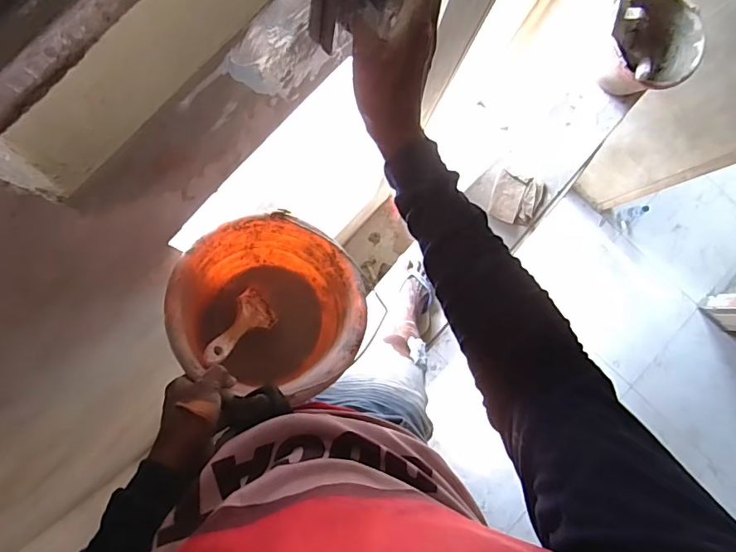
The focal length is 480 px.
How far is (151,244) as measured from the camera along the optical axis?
509 millimetres

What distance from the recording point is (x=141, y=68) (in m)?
0.351

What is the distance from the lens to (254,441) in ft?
1.482

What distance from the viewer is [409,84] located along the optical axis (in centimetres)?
40.6

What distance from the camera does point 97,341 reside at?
615 mm

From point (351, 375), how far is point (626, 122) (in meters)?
1.893

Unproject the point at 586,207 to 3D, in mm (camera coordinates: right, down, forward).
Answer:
(1154, -361, 2560)

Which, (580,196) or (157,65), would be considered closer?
(157,65)

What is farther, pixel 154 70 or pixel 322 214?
pixel 322 214

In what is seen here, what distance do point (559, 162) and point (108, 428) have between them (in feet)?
4.714

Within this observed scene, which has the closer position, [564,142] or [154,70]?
[154,70]

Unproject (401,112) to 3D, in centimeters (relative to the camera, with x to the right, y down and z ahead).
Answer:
(2.9, -14.0, 41.1)

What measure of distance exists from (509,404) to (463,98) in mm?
2455

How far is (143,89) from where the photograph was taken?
1.150ft

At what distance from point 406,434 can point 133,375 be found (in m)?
0.675

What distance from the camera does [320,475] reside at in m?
0.401

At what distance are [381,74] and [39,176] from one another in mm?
268

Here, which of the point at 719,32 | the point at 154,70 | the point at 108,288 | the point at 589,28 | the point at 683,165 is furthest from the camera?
the point at 683,165

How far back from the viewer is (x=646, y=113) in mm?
1937

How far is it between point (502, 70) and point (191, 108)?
2.204 metres

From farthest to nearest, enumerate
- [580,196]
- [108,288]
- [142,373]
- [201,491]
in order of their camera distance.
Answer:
[580,196]
[142,373]
[108,288]
[201,491]

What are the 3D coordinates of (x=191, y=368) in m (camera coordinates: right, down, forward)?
(-0.202, 0.106, 0.546)

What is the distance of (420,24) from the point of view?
0.397 m
